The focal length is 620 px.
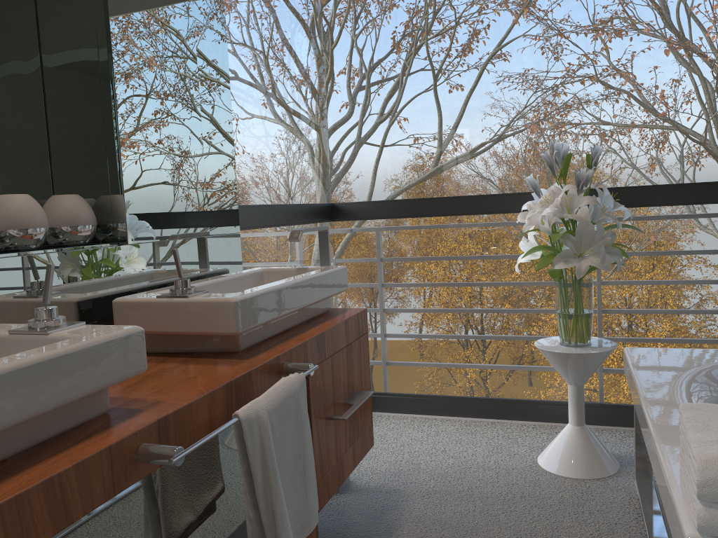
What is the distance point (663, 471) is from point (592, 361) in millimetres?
1111

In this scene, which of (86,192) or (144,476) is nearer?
(144,476)

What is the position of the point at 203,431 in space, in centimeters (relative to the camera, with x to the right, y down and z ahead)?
(-29, 32, 118)

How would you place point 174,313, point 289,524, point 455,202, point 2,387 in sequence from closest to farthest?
point 2,387 → point 289,524 → point 174,313 → point 455,202

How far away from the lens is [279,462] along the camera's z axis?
128 centimetres

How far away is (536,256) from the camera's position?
7.98 ft

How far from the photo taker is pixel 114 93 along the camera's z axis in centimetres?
162

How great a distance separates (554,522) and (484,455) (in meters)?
0.57

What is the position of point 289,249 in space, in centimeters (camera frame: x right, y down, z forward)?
(-444, -84, 4000)

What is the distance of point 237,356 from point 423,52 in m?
4.28

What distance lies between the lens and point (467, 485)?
2309mm

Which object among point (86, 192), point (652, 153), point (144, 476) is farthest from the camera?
point (652, 153)

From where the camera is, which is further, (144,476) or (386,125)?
(386,125)

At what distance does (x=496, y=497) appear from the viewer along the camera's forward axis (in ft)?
7.25

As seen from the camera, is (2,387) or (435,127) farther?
(435,127)

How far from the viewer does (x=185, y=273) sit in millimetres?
1920

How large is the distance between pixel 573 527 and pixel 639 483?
0.40m

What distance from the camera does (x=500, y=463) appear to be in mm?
2493

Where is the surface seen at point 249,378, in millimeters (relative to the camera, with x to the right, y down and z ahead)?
(-237, 252, 1351)

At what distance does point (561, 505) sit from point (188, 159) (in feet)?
5.54

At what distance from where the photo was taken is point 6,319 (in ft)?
4.31

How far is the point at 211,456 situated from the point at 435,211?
1.95 metres

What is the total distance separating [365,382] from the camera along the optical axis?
2.09 meters
